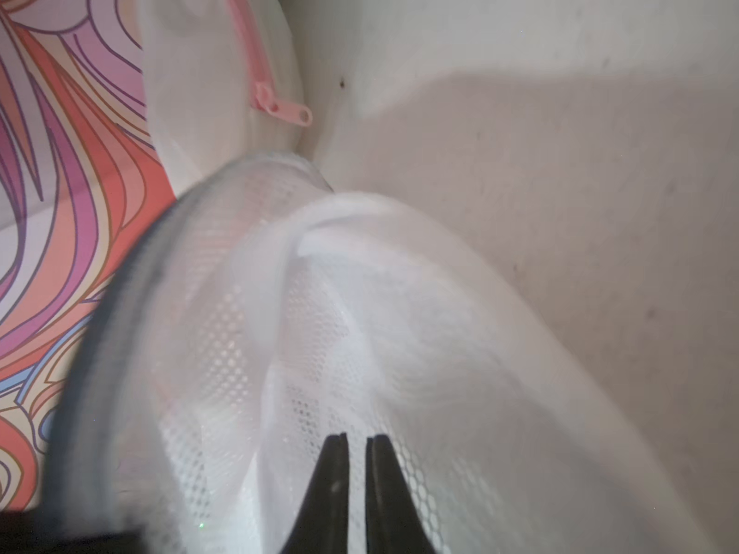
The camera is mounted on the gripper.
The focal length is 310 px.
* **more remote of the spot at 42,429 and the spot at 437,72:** the spot at 42,429
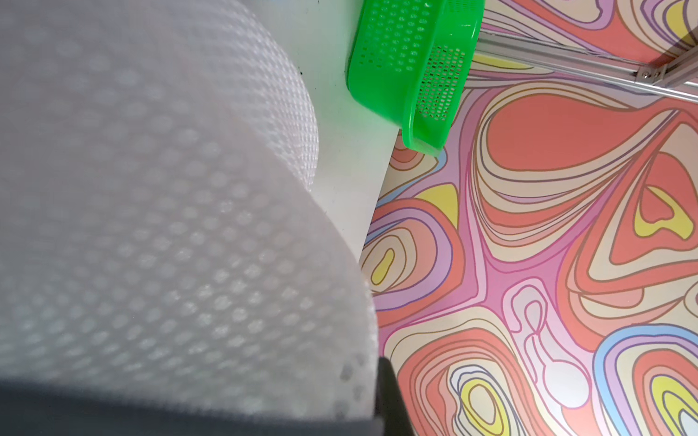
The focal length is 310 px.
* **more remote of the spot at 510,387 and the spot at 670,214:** the spot at 510,387
